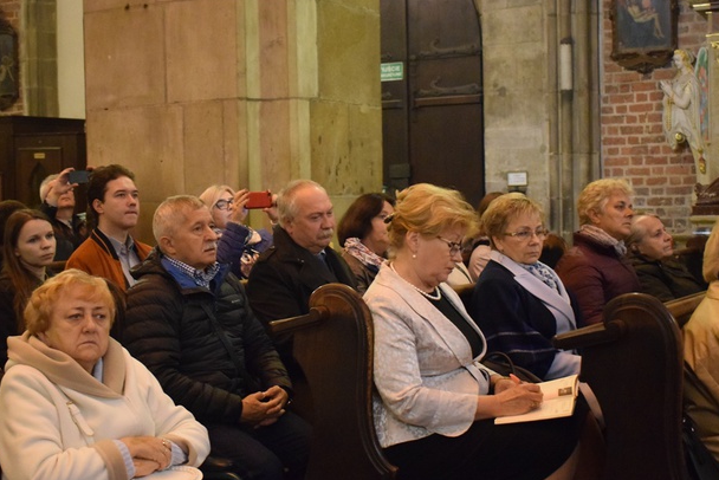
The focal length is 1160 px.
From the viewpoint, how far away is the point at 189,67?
6.26 meters

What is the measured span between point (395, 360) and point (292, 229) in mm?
1437

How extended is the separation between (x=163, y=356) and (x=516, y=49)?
8.21 m

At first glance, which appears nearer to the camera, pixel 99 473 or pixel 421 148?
pixel 99 473

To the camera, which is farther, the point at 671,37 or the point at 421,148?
the point at 421,148

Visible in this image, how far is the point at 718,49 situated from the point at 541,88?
1791mm

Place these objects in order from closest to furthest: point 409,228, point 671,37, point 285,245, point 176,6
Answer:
point 409,228 < point 285,245 < point 176,6 < point 671,37

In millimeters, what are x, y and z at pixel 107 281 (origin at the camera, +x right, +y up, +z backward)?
(-801, -133, -3675)

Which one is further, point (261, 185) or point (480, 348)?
point (261, 185)

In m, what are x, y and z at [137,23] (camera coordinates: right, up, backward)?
(-1.22, 1.19, -6.38)

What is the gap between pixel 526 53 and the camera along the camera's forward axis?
11.3 metres

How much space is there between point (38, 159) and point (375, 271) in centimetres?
677

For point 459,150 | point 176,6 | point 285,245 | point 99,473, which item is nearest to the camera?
point 99,473

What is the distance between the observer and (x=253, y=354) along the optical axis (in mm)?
4172

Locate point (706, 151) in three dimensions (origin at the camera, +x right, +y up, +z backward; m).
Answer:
(3.04, 0.77, -10.23)

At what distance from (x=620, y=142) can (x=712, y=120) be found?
110cm

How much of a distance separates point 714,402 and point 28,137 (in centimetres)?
923

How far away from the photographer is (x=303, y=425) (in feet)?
13.3

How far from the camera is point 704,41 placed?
10.5 meters

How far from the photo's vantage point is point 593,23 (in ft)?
36.1

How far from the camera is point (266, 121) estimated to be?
626cm

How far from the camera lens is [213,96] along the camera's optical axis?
6237mm

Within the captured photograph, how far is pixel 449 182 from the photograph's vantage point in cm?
1257
